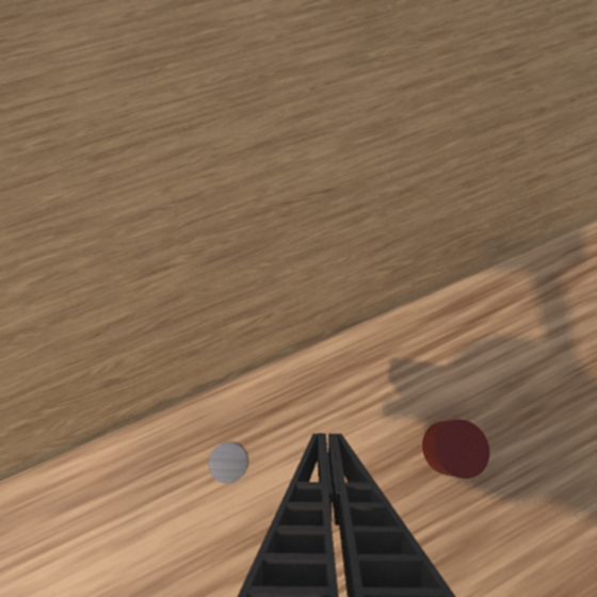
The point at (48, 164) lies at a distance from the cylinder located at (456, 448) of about 1.5m.
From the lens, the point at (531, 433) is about 0.3m away.
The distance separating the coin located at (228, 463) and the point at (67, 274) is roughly 1.2m.
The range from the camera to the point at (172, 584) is 0.2m.
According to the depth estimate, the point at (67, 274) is 1.2m from the camera.
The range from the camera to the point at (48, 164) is 1.3m.
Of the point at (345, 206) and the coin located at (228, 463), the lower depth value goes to the coin located at (228, 463).
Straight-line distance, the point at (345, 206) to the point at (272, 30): 0.8m.
